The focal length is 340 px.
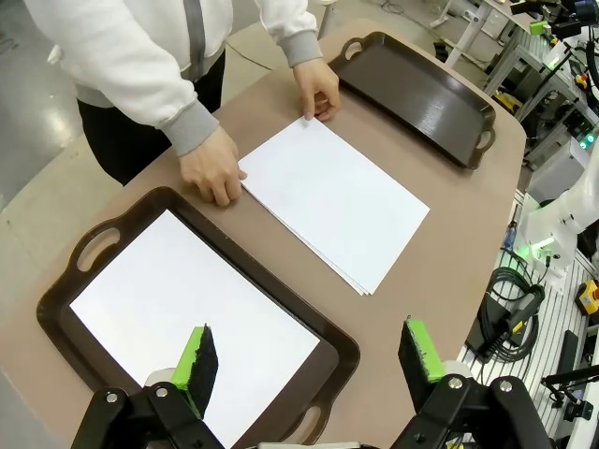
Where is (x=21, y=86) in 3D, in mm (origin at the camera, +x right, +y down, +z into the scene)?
(-1914, -968, 1607)

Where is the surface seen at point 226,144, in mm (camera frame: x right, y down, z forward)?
(-105, -118, 466)

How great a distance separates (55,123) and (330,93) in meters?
1.80

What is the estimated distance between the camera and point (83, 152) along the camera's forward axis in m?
1.51

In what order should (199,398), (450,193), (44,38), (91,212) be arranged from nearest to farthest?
(199,398)
(450,193)
(91,212)
(44,38)

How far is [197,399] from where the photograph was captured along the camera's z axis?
0.10m

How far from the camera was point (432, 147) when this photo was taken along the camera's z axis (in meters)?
0.67

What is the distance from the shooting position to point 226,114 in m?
0.59

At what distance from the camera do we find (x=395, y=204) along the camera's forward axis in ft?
1.92

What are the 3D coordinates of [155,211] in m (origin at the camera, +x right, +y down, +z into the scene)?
(-0.219, -0.023, 0.482)

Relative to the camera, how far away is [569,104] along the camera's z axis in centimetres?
158.7

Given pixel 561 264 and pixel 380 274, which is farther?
pixel 561 264

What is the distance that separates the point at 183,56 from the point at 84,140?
141.9cm

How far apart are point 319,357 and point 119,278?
0.30 metres

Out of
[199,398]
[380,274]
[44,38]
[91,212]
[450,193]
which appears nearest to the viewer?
[199,398]

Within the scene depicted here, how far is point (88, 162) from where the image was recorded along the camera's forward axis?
1.49 m

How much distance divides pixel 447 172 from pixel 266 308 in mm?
458

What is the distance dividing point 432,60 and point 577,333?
91.3 cm

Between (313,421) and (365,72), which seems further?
(365,72)

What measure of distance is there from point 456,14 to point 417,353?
13.736 ft

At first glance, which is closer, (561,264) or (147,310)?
(147,310)

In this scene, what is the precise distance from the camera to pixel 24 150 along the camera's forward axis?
1.43m

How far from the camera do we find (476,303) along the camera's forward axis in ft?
1.75
